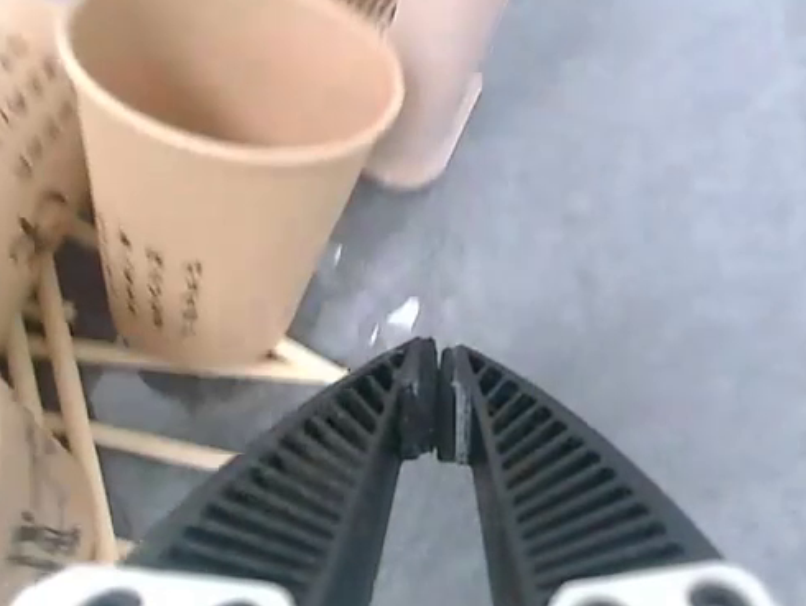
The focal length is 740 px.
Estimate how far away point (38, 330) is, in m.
0.217
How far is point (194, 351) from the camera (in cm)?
21.1
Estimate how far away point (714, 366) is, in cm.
27.9
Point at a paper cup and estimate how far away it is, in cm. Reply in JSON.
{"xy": [239, 93], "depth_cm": 21.5}
